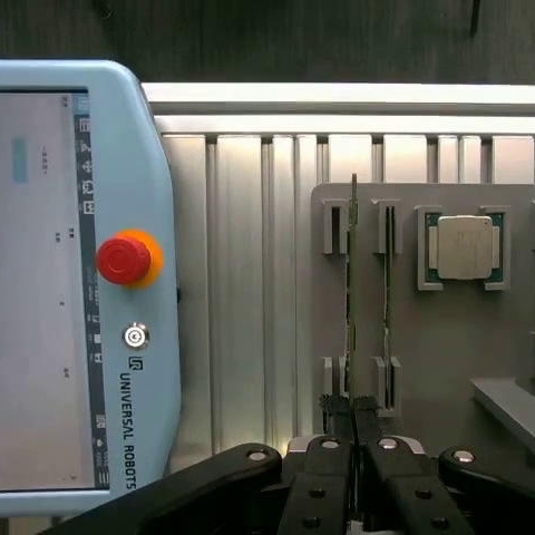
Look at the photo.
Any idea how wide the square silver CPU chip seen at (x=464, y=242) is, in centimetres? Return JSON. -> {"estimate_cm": 3.8}
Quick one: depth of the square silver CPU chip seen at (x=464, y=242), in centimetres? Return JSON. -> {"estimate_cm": 30.0}
